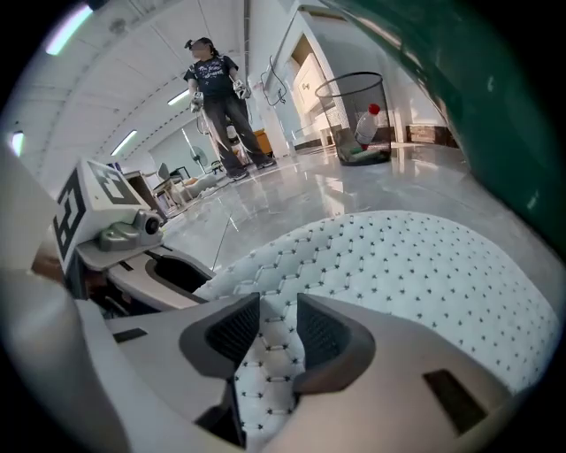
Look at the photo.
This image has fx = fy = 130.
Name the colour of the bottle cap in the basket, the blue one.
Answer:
The cap is red, not blue.
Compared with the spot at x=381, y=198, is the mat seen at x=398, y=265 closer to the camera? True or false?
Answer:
True
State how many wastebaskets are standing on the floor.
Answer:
One wastebasket.
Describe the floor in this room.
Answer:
The floor is grey, smooth and shiny.
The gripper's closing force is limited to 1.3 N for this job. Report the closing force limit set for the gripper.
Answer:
The gripper's closing force limit is 1.3 N.
